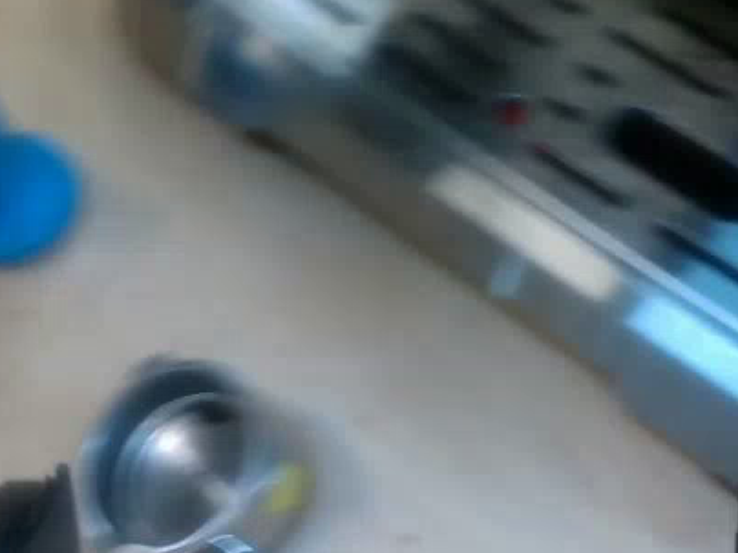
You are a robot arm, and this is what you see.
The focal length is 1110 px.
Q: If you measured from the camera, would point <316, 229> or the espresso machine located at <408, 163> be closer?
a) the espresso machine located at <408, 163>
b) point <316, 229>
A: a
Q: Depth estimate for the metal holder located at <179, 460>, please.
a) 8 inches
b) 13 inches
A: b
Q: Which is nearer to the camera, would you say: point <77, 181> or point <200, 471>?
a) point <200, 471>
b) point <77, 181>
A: a
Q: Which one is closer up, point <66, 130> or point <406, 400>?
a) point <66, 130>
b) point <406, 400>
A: b
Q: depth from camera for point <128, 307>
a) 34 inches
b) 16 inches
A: b
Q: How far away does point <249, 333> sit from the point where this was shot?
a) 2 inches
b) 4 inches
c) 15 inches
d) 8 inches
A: c
